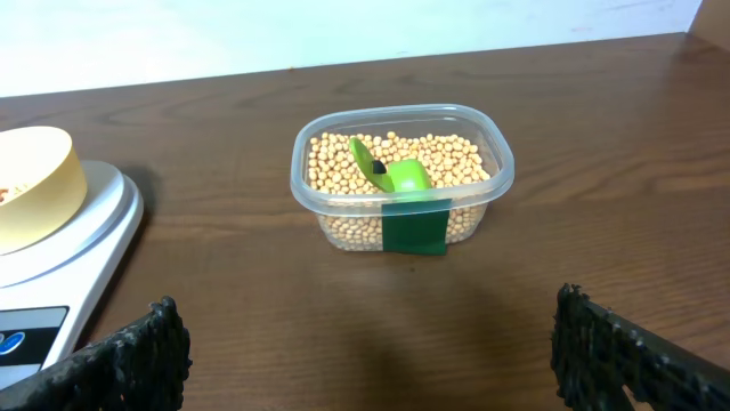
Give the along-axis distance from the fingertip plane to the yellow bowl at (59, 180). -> 0.181 m
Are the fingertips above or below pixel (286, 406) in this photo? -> above
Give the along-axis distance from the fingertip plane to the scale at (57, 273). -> 0.155 m
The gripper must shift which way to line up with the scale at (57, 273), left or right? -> left
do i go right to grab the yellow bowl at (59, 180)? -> no
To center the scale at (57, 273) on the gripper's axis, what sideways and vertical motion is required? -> 0.229 m left; 0.091 m down
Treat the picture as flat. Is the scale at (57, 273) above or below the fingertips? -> above
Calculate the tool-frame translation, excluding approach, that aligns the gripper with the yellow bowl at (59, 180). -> 0.225 m left; 0.027 m down
